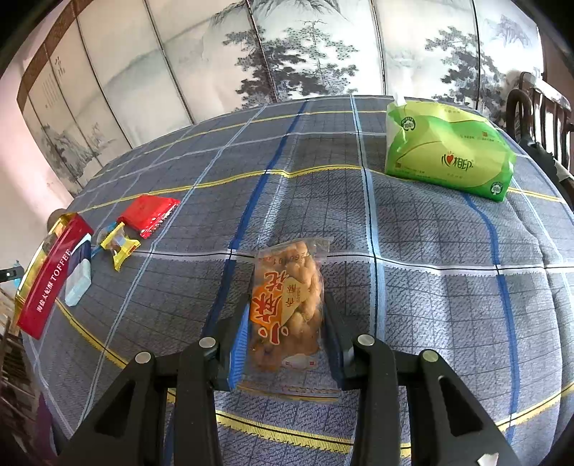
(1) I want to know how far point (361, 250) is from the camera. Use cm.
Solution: 14.2 centimetres
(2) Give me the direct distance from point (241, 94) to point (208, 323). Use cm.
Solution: 102.2 centimetres
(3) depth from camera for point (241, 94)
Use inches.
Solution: 32.6 inches
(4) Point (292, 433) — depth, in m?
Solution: 0.080 metres
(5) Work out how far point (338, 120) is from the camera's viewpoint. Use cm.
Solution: 30.8 centimetres
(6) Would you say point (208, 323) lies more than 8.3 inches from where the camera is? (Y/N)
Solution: N
